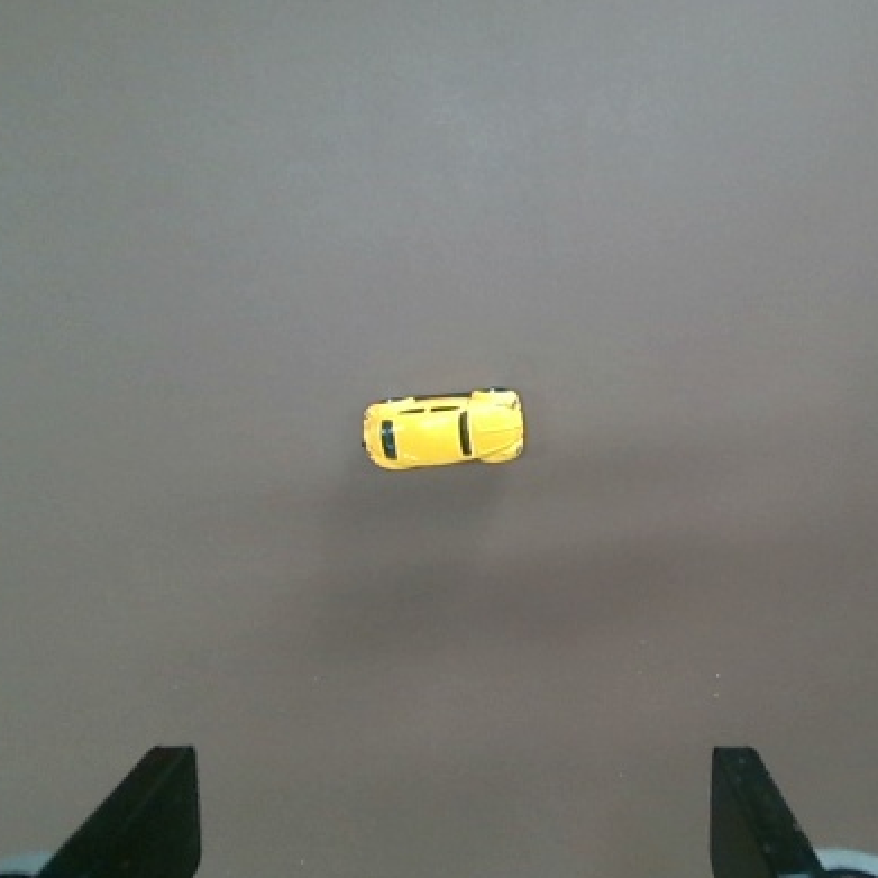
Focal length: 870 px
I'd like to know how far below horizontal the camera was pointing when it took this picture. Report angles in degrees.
77 deg.
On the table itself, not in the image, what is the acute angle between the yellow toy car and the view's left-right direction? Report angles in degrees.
5 deg.
